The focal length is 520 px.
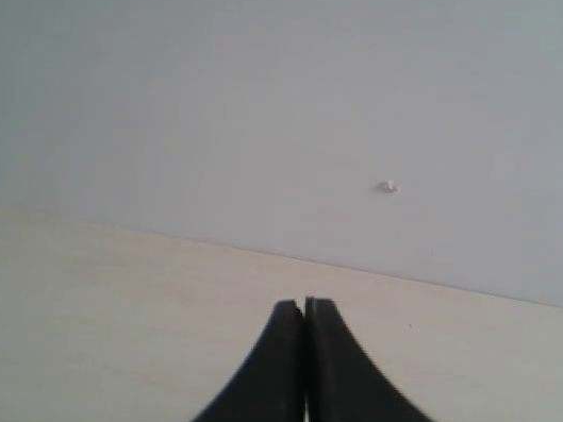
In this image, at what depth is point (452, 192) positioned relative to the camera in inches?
26.24

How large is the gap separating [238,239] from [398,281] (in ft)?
0.728

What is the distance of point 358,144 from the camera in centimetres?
63.6

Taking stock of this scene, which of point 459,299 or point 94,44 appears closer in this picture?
point 94,44

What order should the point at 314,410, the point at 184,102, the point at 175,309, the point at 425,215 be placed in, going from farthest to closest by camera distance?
the point at 425,215 > the point at 184,102 > the point at 175,309 > the point at 314,410

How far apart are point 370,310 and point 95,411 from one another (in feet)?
1.065

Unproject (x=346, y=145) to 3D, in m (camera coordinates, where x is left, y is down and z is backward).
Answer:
(-0.080, -0.081, -0.637)

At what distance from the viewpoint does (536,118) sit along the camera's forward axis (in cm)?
62.5

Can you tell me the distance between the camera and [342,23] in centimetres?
57.4

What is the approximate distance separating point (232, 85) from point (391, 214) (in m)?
0.260

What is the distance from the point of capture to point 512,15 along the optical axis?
1.878 feet

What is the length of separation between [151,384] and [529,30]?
21.03 inches

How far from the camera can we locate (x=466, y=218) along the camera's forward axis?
682 millimetres

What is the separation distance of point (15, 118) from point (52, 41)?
0.104 metres

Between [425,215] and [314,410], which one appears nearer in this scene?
[314,410]

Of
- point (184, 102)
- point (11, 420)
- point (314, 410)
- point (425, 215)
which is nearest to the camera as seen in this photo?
point (314, 410)

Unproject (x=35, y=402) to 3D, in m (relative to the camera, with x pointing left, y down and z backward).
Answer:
(0.180, 0.140, -0.398)

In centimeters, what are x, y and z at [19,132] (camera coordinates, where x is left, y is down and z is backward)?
(30.6, -9.2, -62.7)

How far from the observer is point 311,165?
647 mm

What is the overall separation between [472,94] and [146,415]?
0.484 metres

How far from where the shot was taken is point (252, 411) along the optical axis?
0.075 m

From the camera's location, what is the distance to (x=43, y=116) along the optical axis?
61.8 cm

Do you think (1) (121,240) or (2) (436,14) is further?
(1) (121,240)
